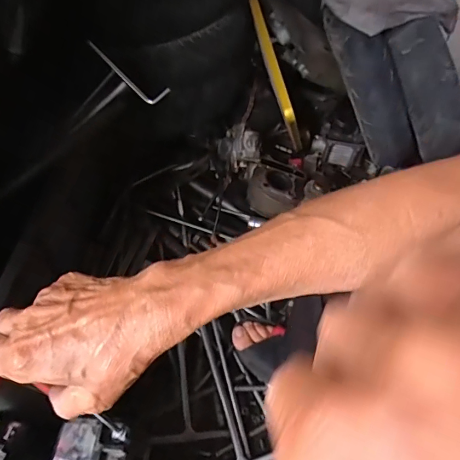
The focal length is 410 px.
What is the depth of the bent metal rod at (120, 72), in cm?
65.7
